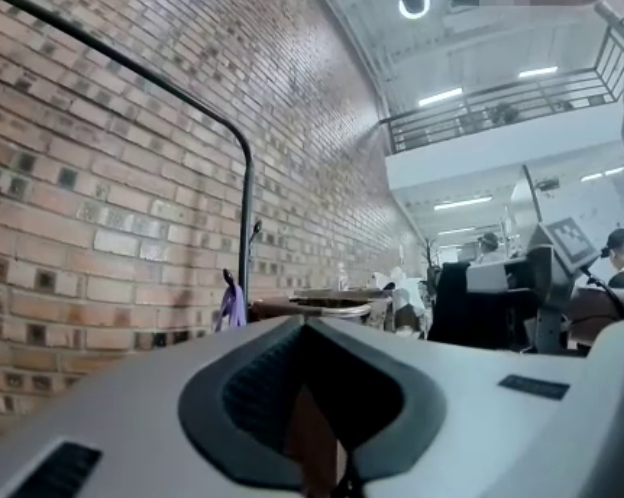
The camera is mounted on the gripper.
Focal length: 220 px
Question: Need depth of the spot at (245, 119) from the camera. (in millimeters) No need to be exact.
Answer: 853

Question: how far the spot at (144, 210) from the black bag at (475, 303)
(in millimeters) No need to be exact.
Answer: 731

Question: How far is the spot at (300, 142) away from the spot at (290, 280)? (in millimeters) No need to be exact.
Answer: 838

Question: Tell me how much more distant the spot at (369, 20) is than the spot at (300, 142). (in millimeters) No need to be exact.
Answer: 1637

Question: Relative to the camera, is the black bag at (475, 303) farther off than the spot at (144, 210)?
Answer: No.

